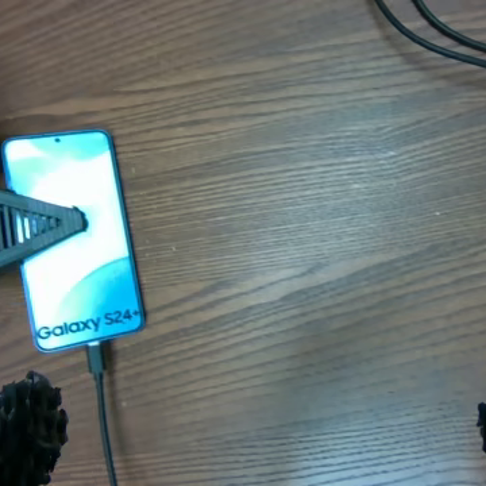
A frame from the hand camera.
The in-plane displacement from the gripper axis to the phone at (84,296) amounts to 5.8 inches to the left and 3.9 inches down.
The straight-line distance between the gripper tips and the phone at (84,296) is 10.7 inches.
